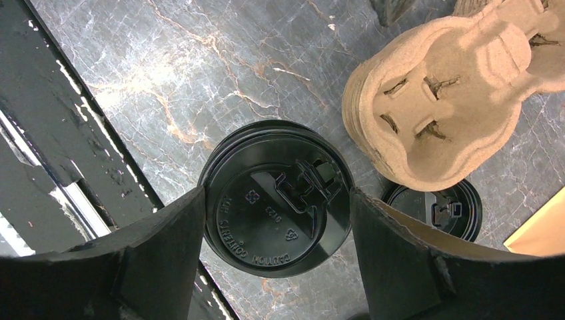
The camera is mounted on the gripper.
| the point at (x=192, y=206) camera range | 4.8 in |
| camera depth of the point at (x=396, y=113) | 9.2 in |
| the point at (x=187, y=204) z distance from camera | 4.6 in |
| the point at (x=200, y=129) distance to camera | 10.1 in |
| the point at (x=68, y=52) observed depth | 9.2 in |
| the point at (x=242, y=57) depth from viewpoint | 9.8 in |
